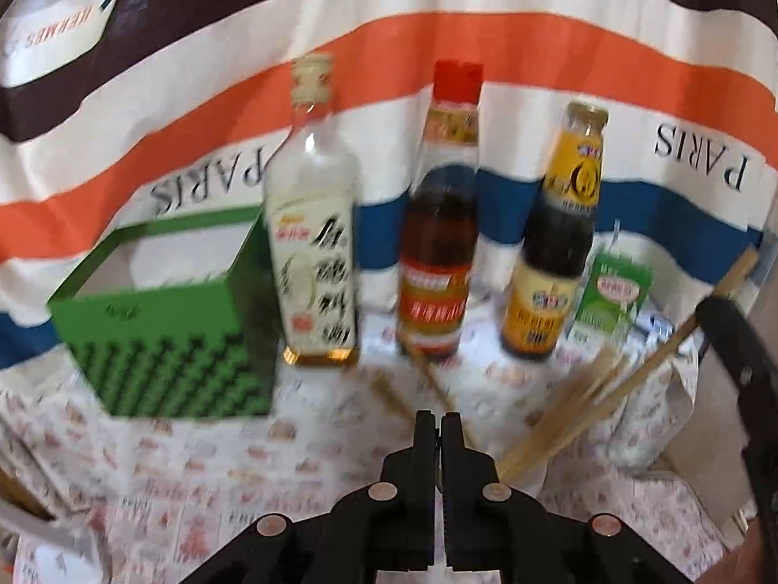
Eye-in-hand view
### is the red-capped bottle less than 0.022 meters across
a) Yes
b) No
b

### Does the green checkered box at (169, 315) have to shift right or left so it's in the horizontal middle of the photo?
a) right
b) left
a

### Is the white label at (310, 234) found to the left or right of the green checkered box at (169, 315) in this wrist-cam image?
a) right
b) left
a

### Left or right: which way does the green checkered box at (169, 315) travel to reach the red-capped bottle in this shot?
a) left
b) right
b

